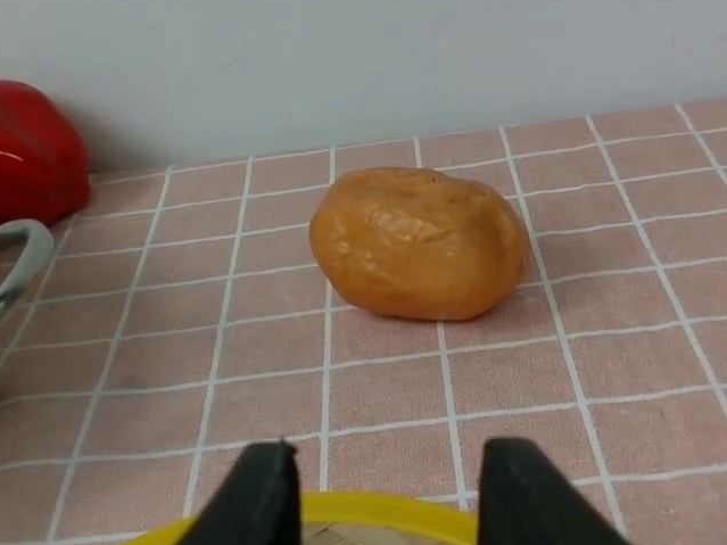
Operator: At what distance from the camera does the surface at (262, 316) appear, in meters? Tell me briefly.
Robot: The distance between the lens and the surface at (262, 316) is 0.437 m.
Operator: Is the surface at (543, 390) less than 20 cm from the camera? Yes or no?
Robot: No.
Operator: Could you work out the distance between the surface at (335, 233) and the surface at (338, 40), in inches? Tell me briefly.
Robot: Between the surface at (335, 233) and the surface at (338, 40), the distance is 6.4 in.
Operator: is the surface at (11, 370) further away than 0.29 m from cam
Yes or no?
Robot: Yes.
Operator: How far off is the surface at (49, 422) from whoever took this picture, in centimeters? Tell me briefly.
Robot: The surface at (49, 422) has a depth from the camera of 40.4 cm.
